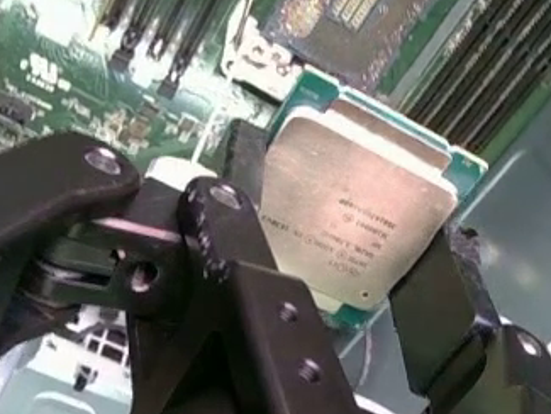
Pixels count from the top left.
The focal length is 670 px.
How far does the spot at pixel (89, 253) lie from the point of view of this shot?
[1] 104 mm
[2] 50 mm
[1]
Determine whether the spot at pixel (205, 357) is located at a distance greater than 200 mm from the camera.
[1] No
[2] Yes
[1]
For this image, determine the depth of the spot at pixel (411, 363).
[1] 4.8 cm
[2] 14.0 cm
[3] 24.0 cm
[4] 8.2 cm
[2]
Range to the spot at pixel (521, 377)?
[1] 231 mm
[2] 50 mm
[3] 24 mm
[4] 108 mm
[4]
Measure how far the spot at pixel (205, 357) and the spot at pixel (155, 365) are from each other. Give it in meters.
0.018 m
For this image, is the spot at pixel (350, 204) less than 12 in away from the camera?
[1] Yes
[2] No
[1]
